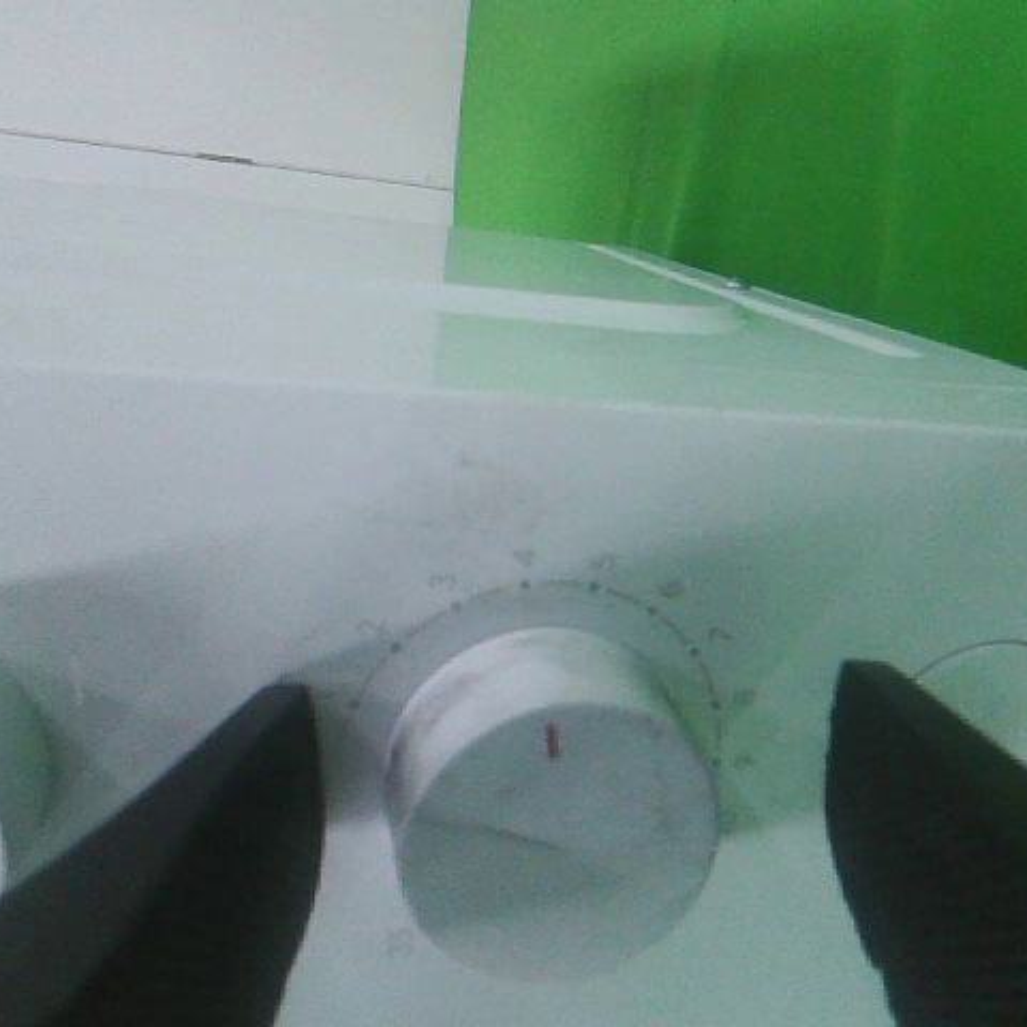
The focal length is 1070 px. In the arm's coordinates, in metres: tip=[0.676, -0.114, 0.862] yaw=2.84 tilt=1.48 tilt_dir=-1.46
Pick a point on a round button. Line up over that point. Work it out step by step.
Round button: pixel (1019, 709)
Going straight down, the gripper lands at: (550, 752)
Error right in the picture ≈ -0.003 m
Error up in the picture ≈ 0.017 m
Picture right, in the arm's axes = (cos(yaw), sin(yaw)) = (cos(2.84), sin(2.84)) = (-0.955, 0.297)
Picture up, in the arm's axes = (-sin(yaw), cos(yaw)) = (-0.297, -0.955)
Move = error right × picture right + error up × picture up = -0.003 × (-0.955, 0.297) + 0.017 × (-0.297, -0.955) = (-0.002, -0.017) m
New position = tip + move = (0.676, -0.114) + (-0.002, -0.017) = (0.674, -0.131) m
Distance to move = √((-0.002)² + (-0.017)²) = 0.017 m
Lined up before moving (within 0.02 m)? 0.017 < 0.02, so yes
